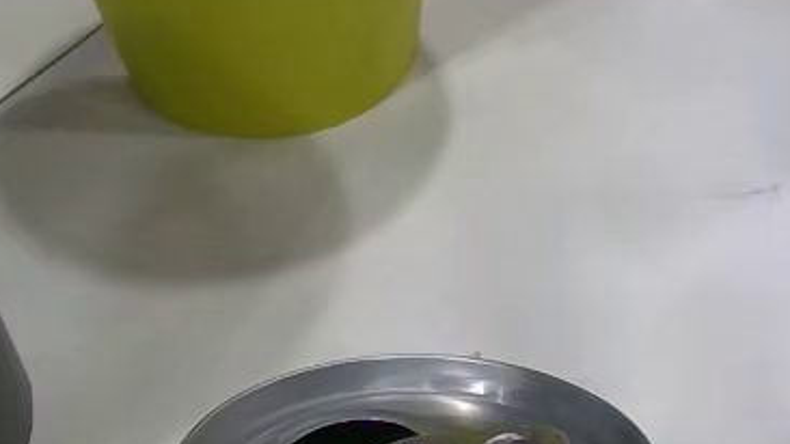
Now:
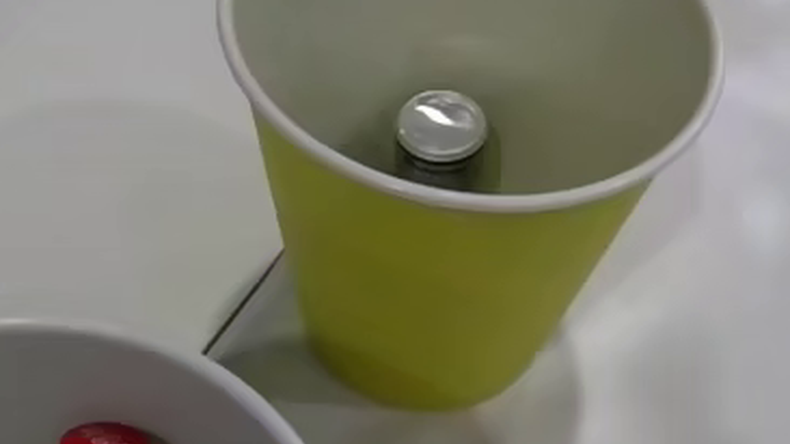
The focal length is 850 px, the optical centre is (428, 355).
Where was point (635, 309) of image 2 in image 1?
[535, 43]
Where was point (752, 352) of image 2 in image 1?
[680, 77]
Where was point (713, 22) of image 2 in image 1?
out of view
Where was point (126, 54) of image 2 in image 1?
out of view
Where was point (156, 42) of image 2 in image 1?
out of view
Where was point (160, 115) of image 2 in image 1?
out of view
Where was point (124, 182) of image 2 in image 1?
out of view
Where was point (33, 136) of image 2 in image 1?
out of view
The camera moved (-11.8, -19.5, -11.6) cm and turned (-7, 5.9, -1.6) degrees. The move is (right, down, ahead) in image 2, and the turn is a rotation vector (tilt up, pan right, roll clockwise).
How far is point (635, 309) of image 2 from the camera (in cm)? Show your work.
Same point in image 1: (535, 43)
Lens distortion: small
With the camera's turn undone = (535, 43) rotated by (7, -5.9, 1.6) degrees = (461, -76)
Parallax in y = -76 − 309 = -385 px
Pixels from centre = -76 − 355 = -431 px
Depth = (focal length × move down − pixels from centre × move ahead) ÷ parallax = (850 × (-19.5) − (-431) × (-11.6)) ÷ (-385) = (-16575 − 4999.6) ÷ (-385) = -21574.6 ÷ (-385) = 56.0 cm
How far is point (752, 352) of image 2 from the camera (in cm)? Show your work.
Same point in image 1: (680, 77)
Lens distortion: small
With the camera's turn undone = (680, 77) rotated by (7, -5.9, 1.6) degrees = (606, -28)
Parallax in y = -28 − 352 = -380 px
Pixels from centre = -28 − 355 = -383 px
Depth = (focal length × move down − pixels from centre × move ahead) ÷ parallax = (850 × (-19.5) − (-383) × (-11.6)) ÷ (-380) = (-16575 − 4442.8) ÷ (-380) = -21017.8 ÷ (-380) = 55.3 cm
